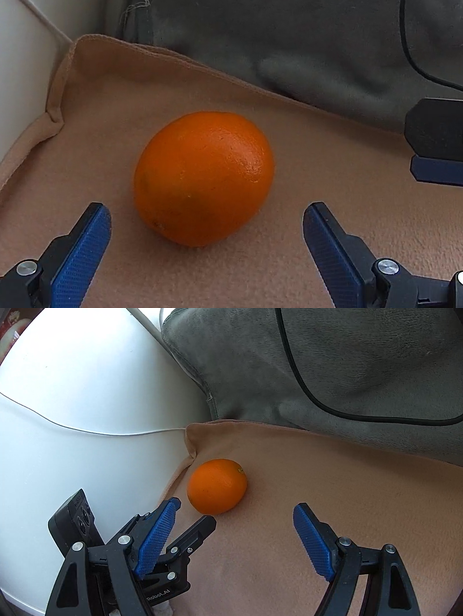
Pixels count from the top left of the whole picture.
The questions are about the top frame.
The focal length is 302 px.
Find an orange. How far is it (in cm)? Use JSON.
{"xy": [204, 178], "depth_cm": 12.7}
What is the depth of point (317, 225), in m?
0.100
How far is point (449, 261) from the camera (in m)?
0.166
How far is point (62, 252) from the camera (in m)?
0.079
